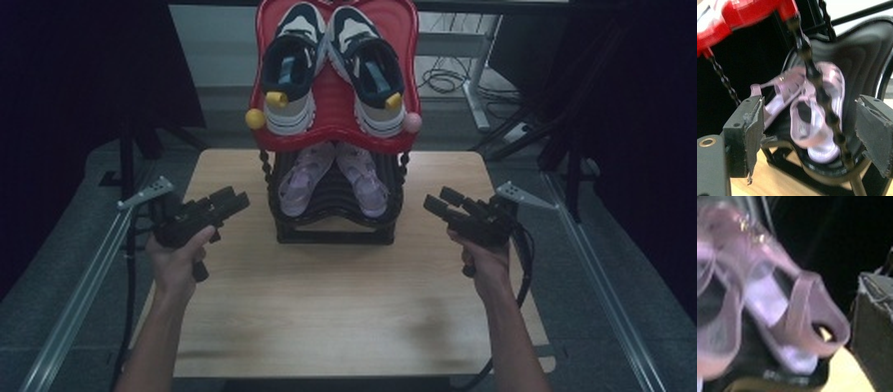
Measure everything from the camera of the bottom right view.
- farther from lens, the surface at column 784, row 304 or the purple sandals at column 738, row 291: surface at column 784, row 304
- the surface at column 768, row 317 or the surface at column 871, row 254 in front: surface at column 768, row 317
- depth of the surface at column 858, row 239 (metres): 1.443
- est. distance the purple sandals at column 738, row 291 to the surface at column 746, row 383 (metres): 0.075
